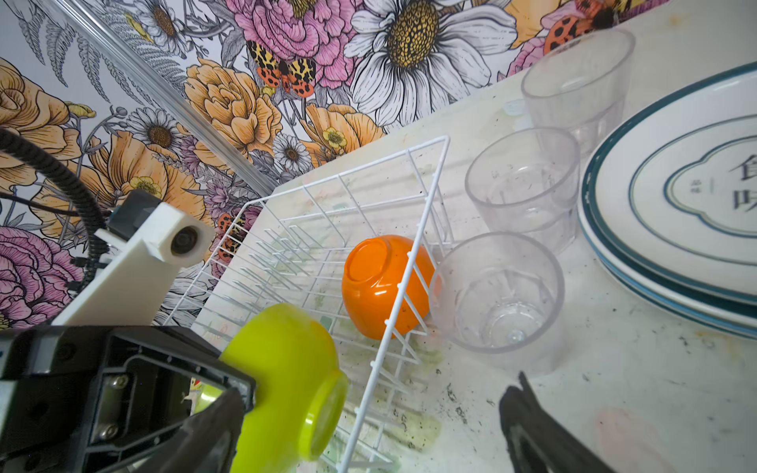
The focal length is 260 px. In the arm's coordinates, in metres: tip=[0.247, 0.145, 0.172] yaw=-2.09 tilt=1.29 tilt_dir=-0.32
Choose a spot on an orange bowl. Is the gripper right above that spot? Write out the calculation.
Orange bowl: at (377, 260)
Where the gripper would land: (495, 460)
Gap right in the image ≈ -0.048 m
Gap up in the image ≈ 0.151 m
Image right, in the arm's axes = (cos(yaw), sin(yaw)) = (cos(-2.09), sin(-2.09)) = (-0.496, -0.868)
Image up, in the arm's axes = (-sin(yaw), cos(yaw)) = (0.868, -0.496)
Move = gap right * image right + gap up * image up = -0.048 * (-0.496, -0.868) + 0.151 * (0.868, -0.496) = (0.155, -0.033) m
New position = tip + move = (0.247, 0.145) + (0.155, -0.033) = (0.402, 0.112) m
Distance to move = sqrt(0.155^2 + (-0.033)^2) = 0.158 m
Lined up (within 0.02 m)? 0.158 >= 0.02, so no
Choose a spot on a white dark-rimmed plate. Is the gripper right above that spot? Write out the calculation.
White dark-rimmed plate: at (668, 186)
Where the gripper would land: (495, 460)
Gap right in the image ≈ 0.182 m
Gap up in the image ≈ 0.139 m
Image right, in the arm's axes = (cos(yaw), sin(yaw)) = (cos(-2.09), sin(-2.09)) = (-0.496, -0.868)
Image up, in the arm's axes = (-sin(yaw), cos(yaw)) = (0.868, -0.496)
Move = gap right * image right + gap up * image up = 0.182 * (-0.496, -0.868) + 0.139 * (0.868, -0.496) = (0.030, -0.227) m
New position = tip + move = (0.247, 0.145) + (0.030, -0.227) = (0.277, -0.082) m
Distance to move = sqrt(0.030^2 + (-0.227)^2) = 0.229 m
Lined up (within 0.02 m)? 0.229 >= 0.02, so no
